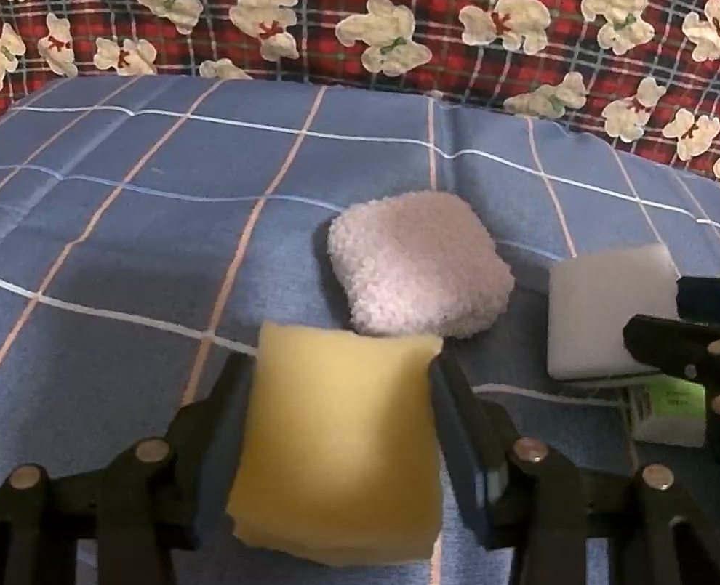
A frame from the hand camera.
range to the point at (46, 65) (mm): 338
direct distance the point at (535, 100)–the point at (481, 307) (mm): 267
range to the point at (184, 462) (mm): 77
spatial distance the point at (46, 65) to the point at (591, 191) (mm): 532
the point at (207, 285) depth estimate (mm): 182
the point at (591, 191) observed depth (mm): 290
